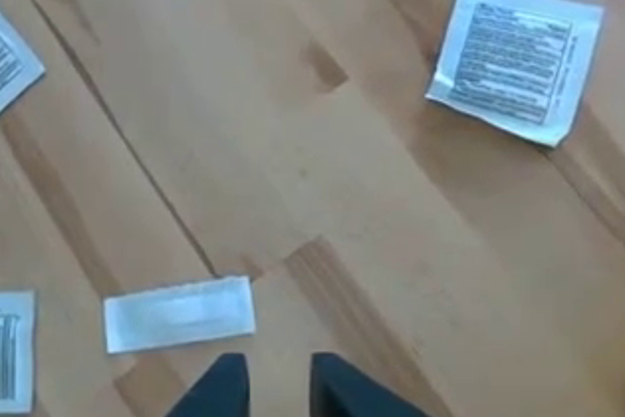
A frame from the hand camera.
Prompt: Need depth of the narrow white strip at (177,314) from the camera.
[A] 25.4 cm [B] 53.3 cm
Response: A

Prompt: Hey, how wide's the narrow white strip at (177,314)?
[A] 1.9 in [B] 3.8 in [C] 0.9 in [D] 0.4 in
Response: C

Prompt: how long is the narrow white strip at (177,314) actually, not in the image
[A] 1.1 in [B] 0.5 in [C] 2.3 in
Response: C

